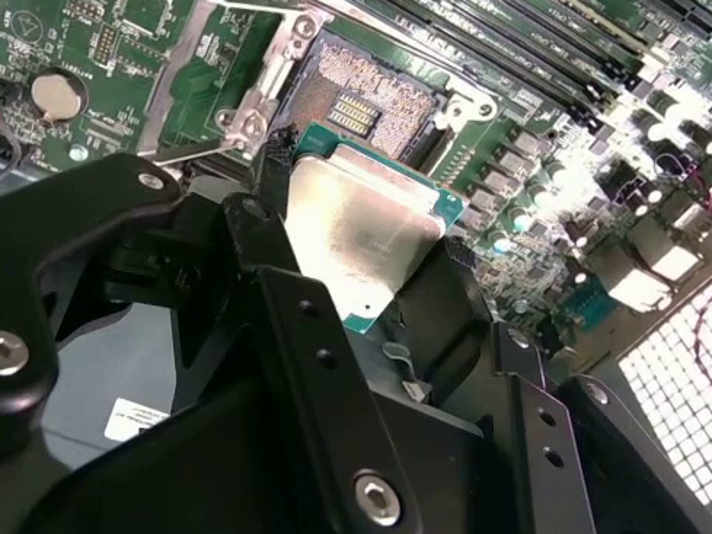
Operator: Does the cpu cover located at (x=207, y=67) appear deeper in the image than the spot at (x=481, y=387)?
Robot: Yep.
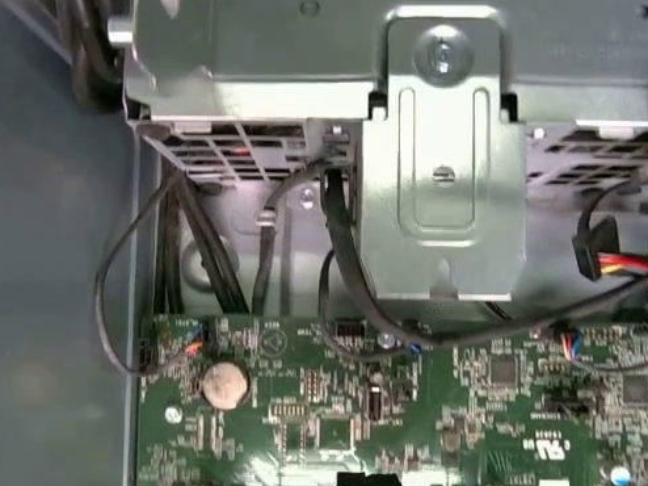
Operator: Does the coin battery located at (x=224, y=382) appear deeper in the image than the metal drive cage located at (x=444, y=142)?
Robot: Yep.
